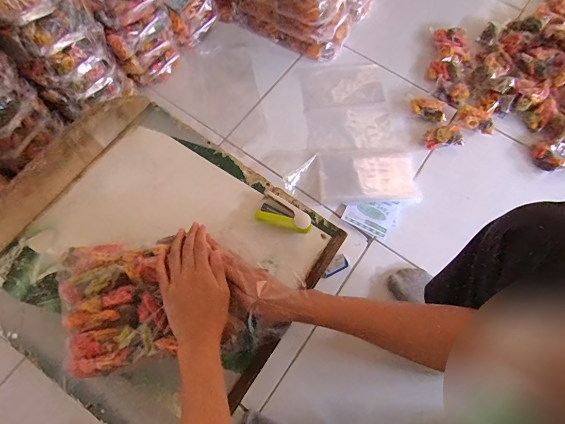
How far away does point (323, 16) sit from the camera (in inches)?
28.50

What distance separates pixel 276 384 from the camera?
23.24 inches

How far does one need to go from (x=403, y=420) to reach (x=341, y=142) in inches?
22.26

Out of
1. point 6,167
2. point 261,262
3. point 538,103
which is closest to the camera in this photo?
point 261,262

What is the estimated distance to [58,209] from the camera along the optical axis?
499mm

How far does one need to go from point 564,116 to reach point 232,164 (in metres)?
0.77

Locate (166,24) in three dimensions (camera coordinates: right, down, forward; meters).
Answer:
(-0.258, -0.418, 0.729)

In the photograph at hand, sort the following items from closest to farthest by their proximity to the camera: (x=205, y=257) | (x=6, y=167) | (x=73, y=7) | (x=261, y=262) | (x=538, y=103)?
(x=205, y=257) < (x=261, y=262) < (x=73, y=7) < (x=6, y=167) < (x=538, y=103)

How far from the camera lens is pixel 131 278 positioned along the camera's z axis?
17.04 inches

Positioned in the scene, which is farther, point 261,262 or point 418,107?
point 418,107

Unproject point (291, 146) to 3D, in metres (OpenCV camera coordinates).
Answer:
(0.021, -0.153, 0.760)

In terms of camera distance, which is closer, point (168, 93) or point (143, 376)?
point (143, 376)

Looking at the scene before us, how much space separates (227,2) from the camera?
2.705 ft

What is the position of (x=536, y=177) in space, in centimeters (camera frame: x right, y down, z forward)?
(56.9, -7.8, 73.1)

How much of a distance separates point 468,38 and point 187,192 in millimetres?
821

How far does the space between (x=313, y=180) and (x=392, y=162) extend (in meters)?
0.18

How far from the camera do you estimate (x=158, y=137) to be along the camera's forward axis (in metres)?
0.54

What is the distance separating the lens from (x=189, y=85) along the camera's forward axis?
0.81 metres

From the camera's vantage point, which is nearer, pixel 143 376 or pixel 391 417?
pixel 143 376

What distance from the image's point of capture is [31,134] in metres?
0.62

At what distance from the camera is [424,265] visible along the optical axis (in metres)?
0.67

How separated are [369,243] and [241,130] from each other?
0.39 m

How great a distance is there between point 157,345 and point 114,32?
23.92 inches
